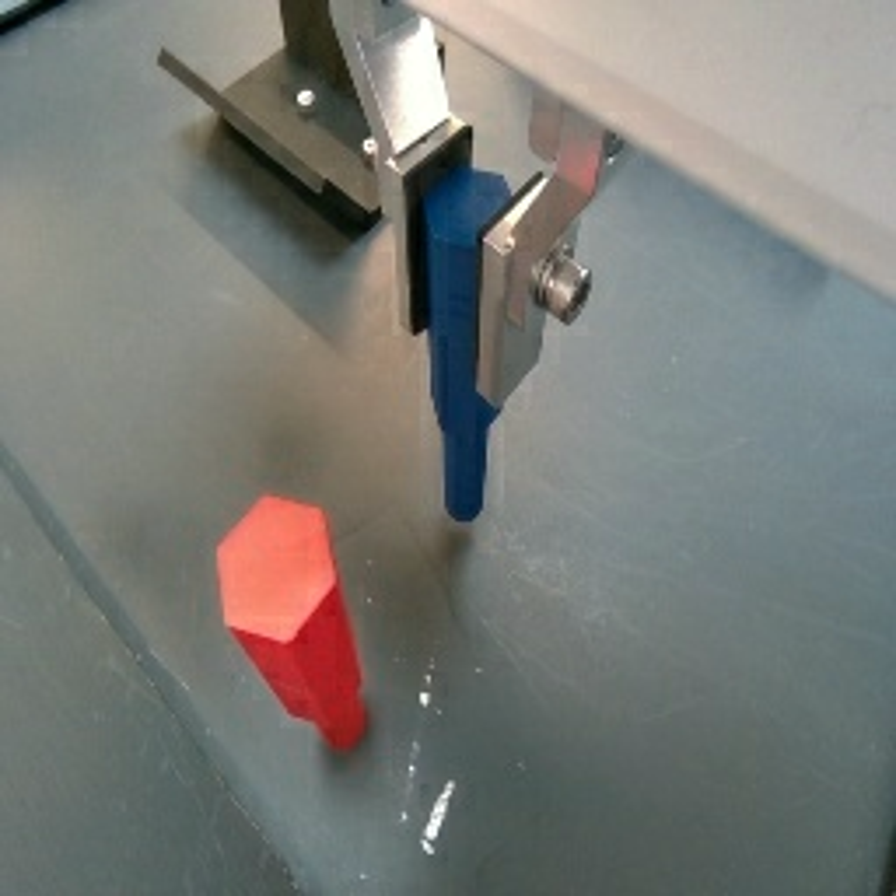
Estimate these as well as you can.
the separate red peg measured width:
21mm.
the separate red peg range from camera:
97mm.
